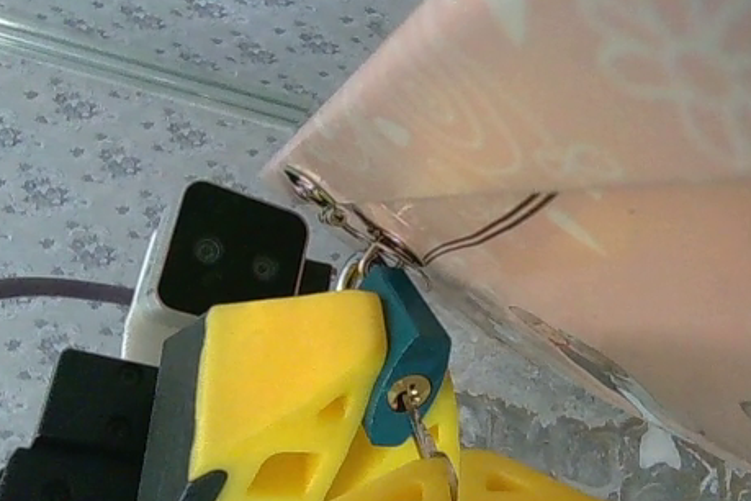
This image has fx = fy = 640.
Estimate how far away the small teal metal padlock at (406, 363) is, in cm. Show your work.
True size ≈ 3.1 cm
Edges: (404, 271), (408, 437)
Size in the image = sqrt((408 - 404)^2 + (437 - 271)^2) = 166 px
Distance = focal length * true size / size in the image = 640 * 3.1 / 166 = 12.0 cm
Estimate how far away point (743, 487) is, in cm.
19.2
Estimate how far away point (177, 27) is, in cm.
74.2
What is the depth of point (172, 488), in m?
0.112
